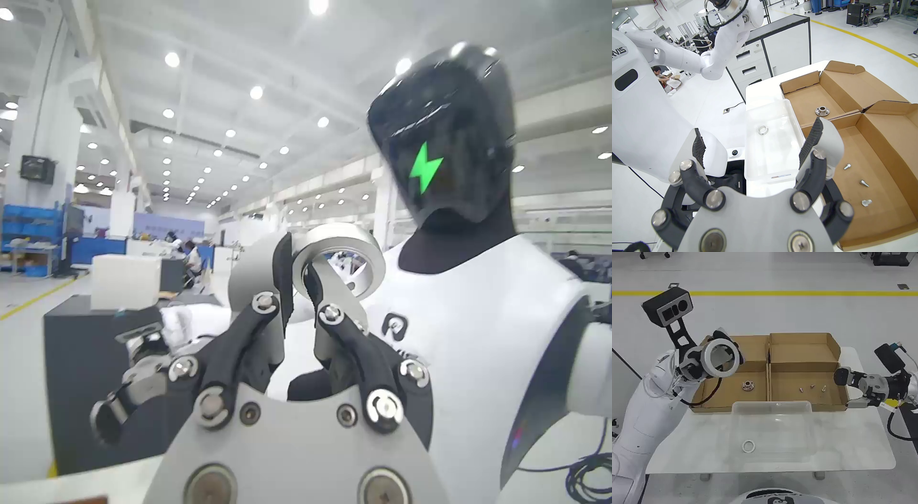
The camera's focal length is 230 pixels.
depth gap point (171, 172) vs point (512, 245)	23.6 feet
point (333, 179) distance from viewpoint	24.5 feet
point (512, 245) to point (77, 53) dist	23.5 feet
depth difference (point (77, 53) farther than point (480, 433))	12.3 feet
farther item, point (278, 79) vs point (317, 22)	point (278, 79)
